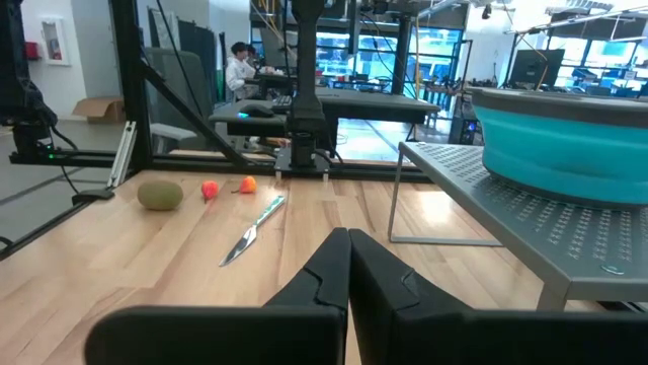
the kiwi at pixel column 160, row 196 overall length ... 6.9 centimetres
the kiwi at pixel column 160, row 196 z distance from camera ... 53.7 centimetres
the kiwi at pixel column 160, row 196 real width ... 4.9 centimetres
